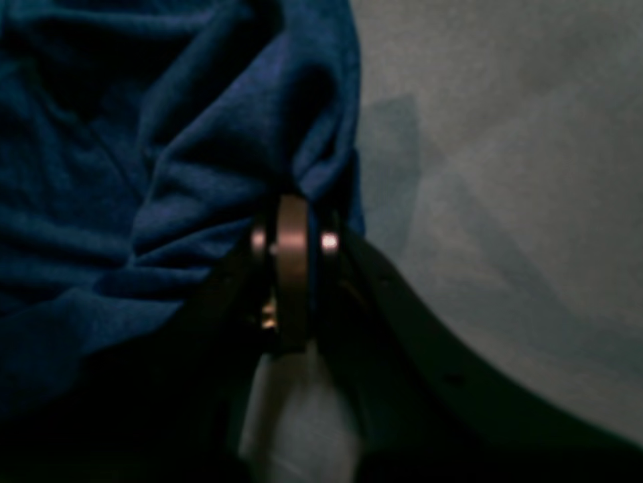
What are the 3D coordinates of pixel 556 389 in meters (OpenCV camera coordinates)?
(0.064, 0.040, 0.103)

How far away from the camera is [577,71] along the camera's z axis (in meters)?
0.099

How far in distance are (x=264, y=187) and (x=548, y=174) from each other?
3.20 inches

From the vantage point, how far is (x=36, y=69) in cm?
18.7

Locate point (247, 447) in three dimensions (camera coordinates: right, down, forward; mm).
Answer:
(-29, 81, 143)

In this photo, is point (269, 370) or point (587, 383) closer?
point (587, 383)

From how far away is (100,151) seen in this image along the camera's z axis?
16.9 cm

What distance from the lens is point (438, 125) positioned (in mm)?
113

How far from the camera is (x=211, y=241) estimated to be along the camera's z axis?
0.129 metres

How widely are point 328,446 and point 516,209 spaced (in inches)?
3.95

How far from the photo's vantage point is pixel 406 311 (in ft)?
0.228

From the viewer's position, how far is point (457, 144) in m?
0.111

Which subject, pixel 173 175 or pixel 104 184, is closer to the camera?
pixel 173 175

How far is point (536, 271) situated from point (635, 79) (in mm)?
53

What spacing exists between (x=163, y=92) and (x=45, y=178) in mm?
116

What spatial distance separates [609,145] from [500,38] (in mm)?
41

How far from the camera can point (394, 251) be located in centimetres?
11.9

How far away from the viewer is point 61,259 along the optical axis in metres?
0.185

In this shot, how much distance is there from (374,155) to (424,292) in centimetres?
4.6

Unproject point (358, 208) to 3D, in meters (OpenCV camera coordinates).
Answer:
(0.012, -0.011, 0.119)

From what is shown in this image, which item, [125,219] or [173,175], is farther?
[125,219]
